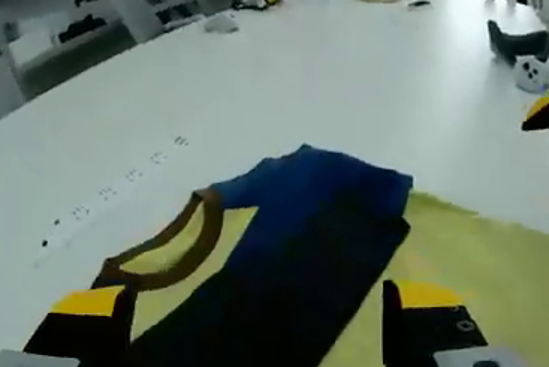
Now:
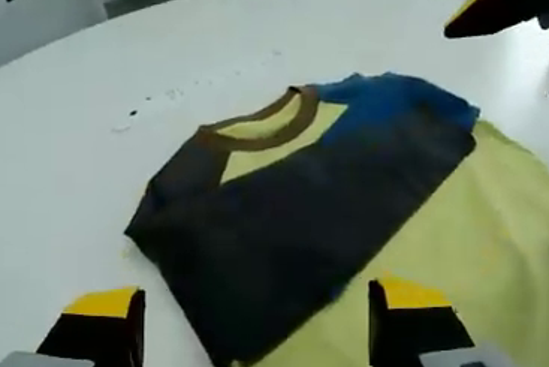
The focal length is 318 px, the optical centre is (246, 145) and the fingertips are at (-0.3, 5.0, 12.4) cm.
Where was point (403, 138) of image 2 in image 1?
[321, 243]
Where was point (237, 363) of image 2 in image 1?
out of view
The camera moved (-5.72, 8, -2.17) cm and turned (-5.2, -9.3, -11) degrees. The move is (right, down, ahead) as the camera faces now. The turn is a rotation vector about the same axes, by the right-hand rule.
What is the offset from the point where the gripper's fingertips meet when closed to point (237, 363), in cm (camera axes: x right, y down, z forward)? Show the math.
In image 1: out of view, so can't triangulate
Depth by eye ~ 14.3 cm
Right of the camera ~ -0.5 cm
Down from the camera ~ 11.8 cm
From the fingertips = (right, down, depth) - fingertips = (-0.5, 11.8, 14.3) - (-0.3, 5.0, 12.4) = (-0.2, 6.8, 1.9) cm
Is that point where the fingertips would close? no
